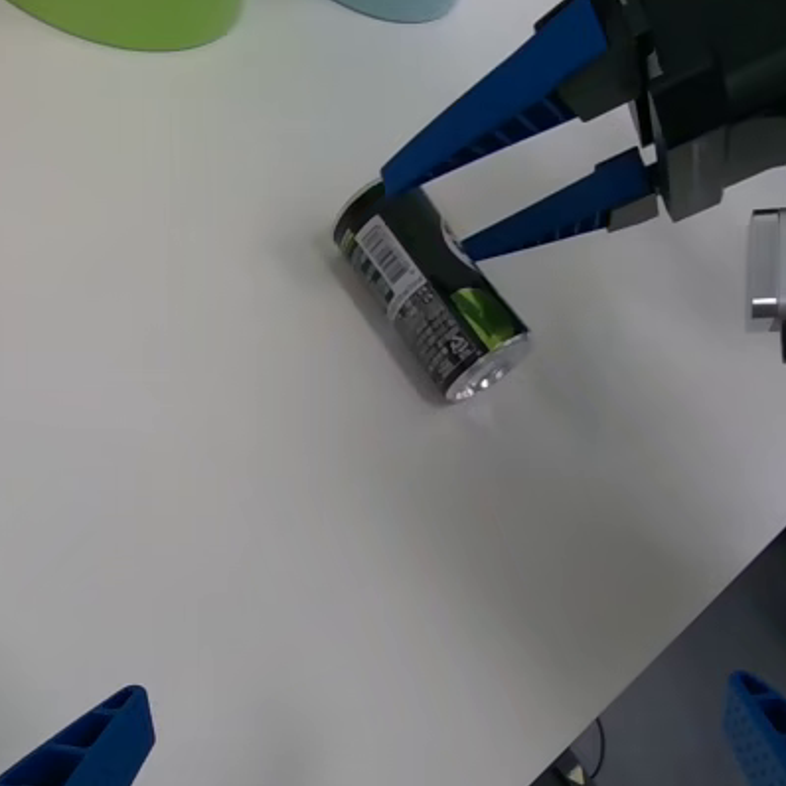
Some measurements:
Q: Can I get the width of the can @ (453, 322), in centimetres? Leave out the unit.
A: 5.0
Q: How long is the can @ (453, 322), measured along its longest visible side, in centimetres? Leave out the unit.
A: 11.4
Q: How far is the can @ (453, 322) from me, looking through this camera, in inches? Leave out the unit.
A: 14.3
